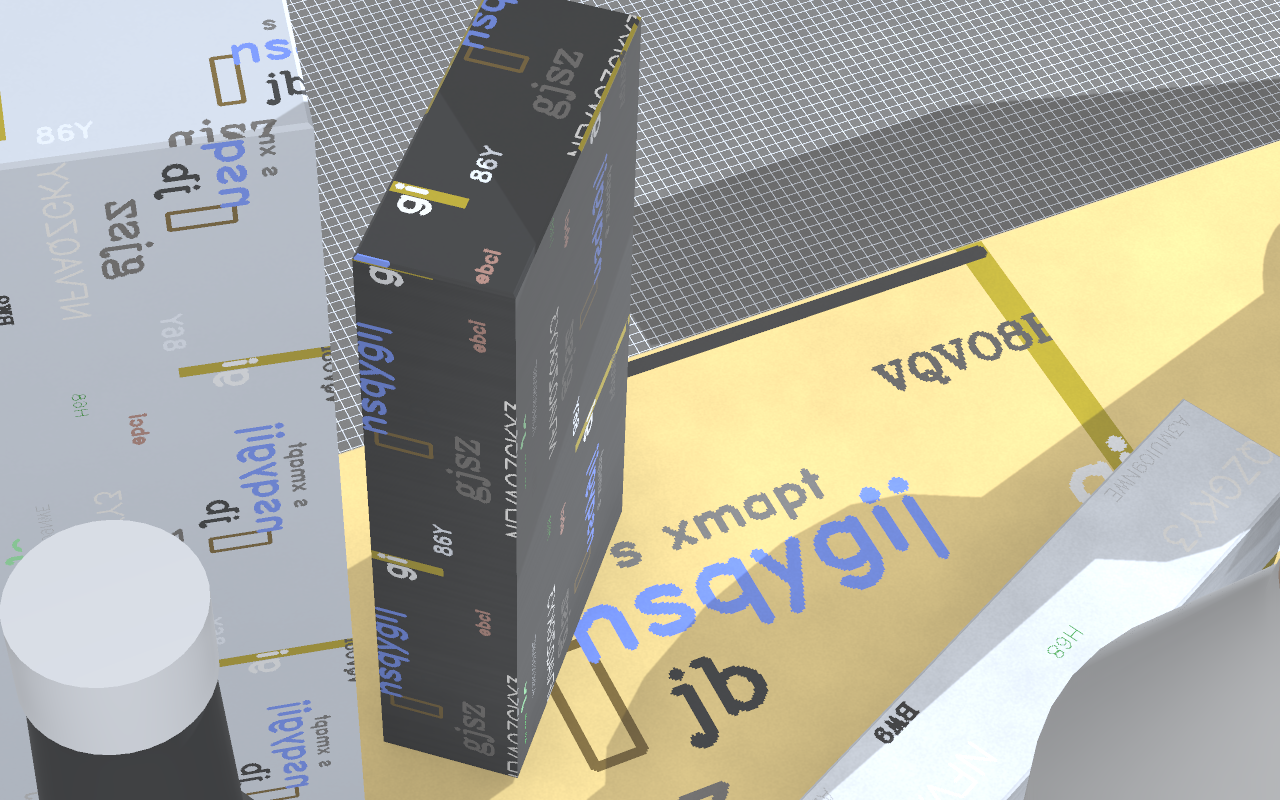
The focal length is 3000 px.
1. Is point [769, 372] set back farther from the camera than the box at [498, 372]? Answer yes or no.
Yes
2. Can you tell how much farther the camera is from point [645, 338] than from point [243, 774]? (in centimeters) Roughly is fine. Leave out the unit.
137
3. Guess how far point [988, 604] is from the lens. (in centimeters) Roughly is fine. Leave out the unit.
76
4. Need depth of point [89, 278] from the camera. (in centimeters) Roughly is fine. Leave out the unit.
53
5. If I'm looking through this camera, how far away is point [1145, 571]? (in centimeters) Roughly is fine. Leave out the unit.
76
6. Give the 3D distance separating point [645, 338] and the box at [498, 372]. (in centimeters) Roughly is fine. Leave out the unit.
138
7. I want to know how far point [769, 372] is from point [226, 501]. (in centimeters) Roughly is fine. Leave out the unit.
30
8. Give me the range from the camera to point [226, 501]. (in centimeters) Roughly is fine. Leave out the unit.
58
